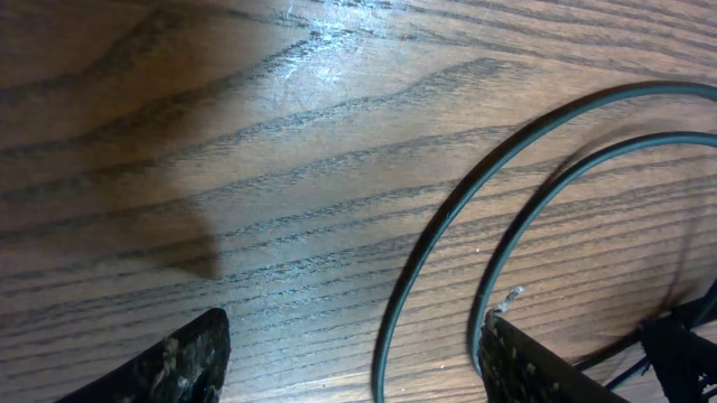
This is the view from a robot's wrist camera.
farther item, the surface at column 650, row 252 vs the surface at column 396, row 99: The surface at column 650, row 252
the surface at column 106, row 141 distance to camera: 3 in
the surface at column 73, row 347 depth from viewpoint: 4 in
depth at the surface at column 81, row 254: 4 in
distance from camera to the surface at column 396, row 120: 4 in
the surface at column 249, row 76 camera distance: 3 in
